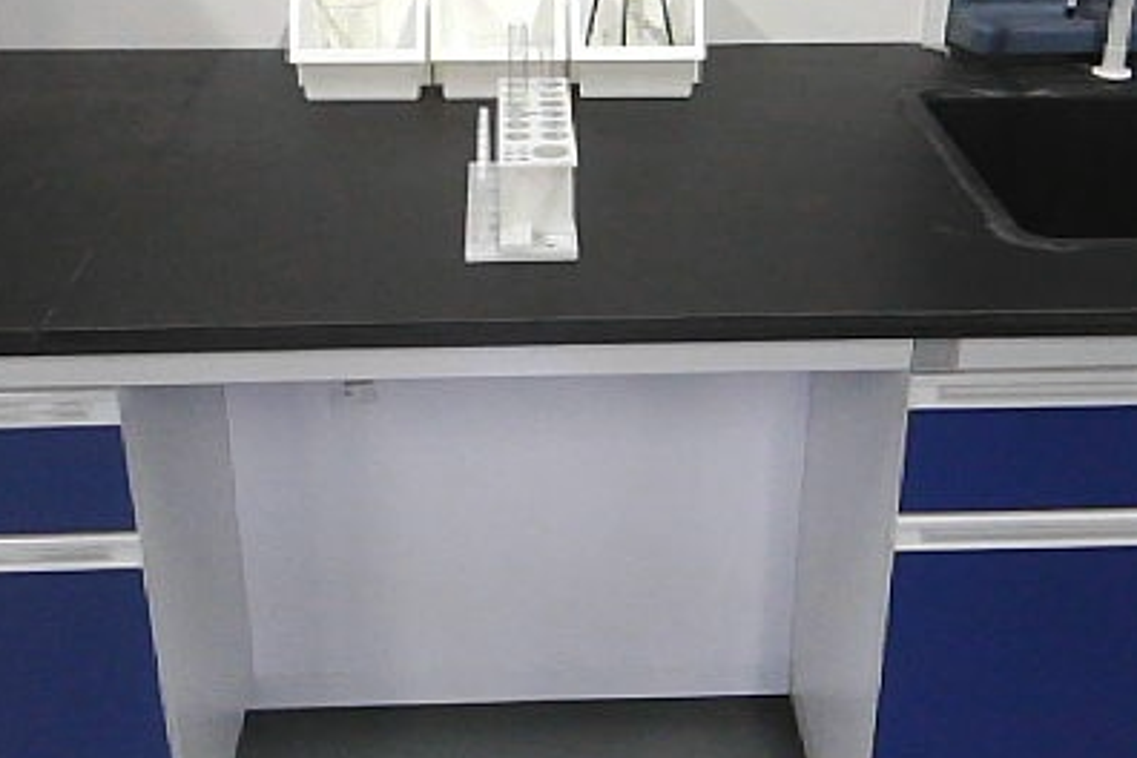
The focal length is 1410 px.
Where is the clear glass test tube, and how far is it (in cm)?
(526, 35), 178.4 cm
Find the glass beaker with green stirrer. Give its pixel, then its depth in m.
(337, 24), 1.722 m
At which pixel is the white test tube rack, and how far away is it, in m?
(523, 179), 1.238 m
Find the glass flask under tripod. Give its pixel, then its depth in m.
(647, 30), 1.702 m
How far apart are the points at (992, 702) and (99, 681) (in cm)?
84.6
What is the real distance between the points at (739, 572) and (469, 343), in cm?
67.1
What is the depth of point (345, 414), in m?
1.59
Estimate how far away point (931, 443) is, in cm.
122.5
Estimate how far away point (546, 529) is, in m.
1.68
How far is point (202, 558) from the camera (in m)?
1.45
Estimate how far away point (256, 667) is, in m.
1.70
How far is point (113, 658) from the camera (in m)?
1.32
